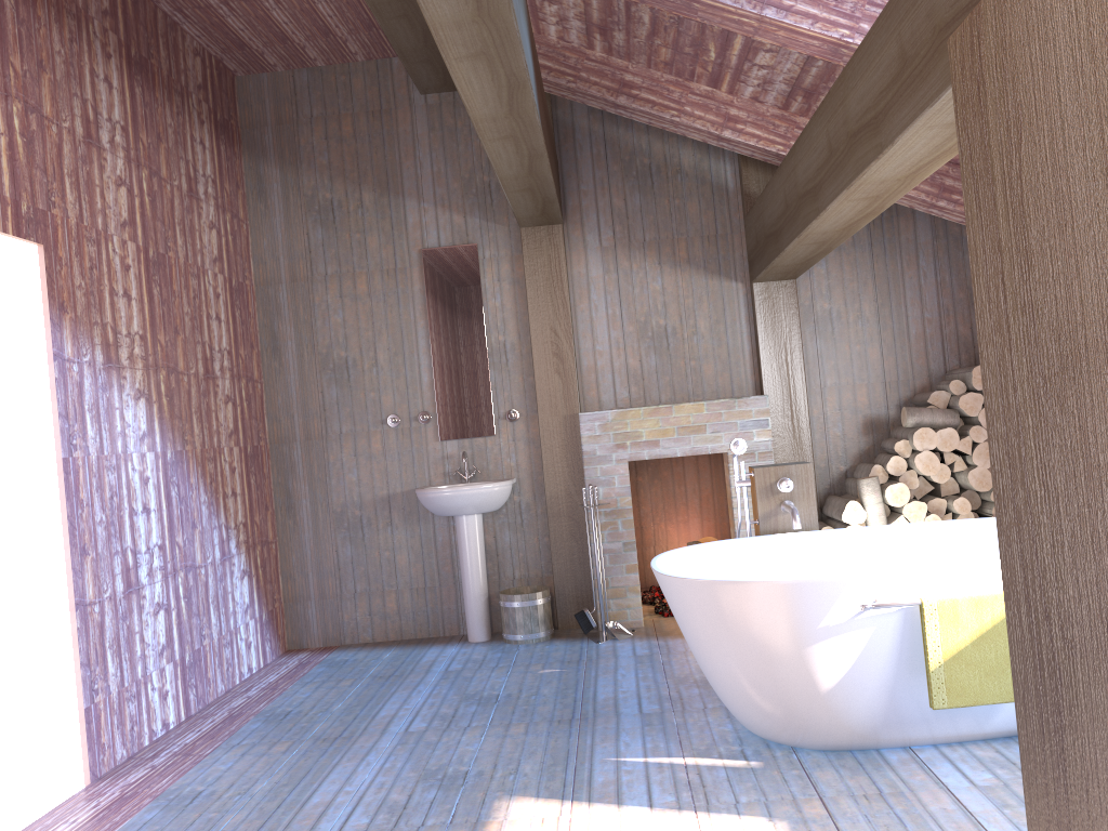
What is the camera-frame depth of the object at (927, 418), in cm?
543.4
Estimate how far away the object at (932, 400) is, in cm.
562.9
